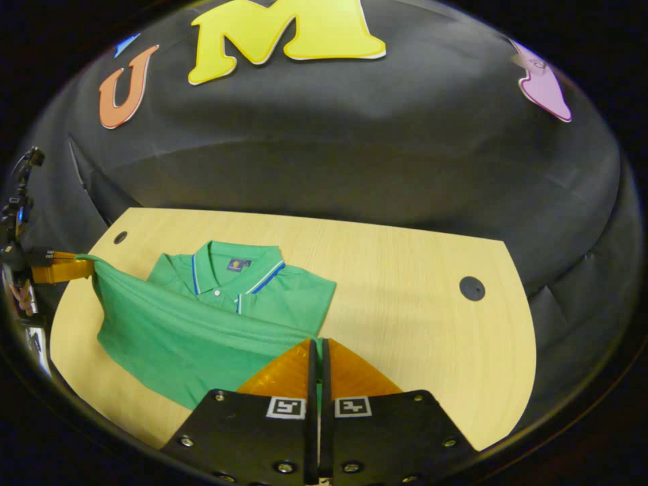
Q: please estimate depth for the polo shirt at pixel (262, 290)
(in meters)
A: 0.32 meters.
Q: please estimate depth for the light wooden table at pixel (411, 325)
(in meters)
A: 0.27 meters.
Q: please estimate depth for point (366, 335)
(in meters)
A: 0.26 meters.
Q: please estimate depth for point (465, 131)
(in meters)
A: 0.25 meters.
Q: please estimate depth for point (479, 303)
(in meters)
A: 0.28 meters.
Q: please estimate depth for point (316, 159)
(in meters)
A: 0.36 meters.
